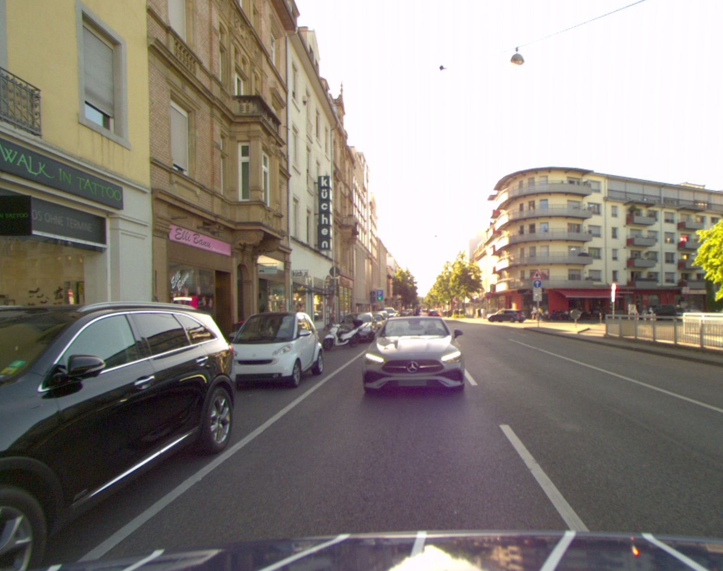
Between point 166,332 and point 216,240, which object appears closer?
point 166,332

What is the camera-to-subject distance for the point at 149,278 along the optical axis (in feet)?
38.7

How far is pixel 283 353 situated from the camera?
894cm

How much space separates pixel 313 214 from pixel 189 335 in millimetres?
24003

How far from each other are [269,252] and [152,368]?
1429 cm

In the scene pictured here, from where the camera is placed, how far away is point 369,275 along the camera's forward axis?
186ft

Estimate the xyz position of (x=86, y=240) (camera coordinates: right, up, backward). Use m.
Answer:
(-5.70, 0.89, -10.16)

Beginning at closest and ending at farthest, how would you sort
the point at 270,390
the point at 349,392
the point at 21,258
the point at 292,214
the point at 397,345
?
1. the point at 397,345
2. the point at 349,392
3. the point at 270,390
4. the point at 21,258
5. the point at 292,214

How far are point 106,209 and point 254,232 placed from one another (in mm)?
6194

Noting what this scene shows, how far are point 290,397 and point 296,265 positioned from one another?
16166mm

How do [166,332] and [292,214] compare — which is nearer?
[166,332]

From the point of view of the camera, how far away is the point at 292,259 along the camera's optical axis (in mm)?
23804

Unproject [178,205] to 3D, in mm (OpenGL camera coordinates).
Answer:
(-4901, 2101, -12823)

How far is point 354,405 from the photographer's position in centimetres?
767

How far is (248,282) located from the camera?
18.2 m

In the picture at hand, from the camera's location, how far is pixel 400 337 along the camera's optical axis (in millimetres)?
10016

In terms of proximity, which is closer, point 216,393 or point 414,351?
point 216,393

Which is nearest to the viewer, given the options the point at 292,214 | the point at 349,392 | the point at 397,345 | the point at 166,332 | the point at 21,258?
the point at 166,332

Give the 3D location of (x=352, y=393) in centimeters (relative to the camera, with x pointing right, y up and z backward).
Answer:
(-20, -218, -878)

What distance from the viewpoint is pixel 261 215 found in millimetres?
16522

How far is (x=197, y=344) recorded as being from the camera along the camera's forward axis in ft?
16.8

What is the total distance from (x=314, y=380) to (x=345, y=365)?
2.66 m

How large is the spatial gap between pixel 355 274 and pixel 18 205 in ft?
126
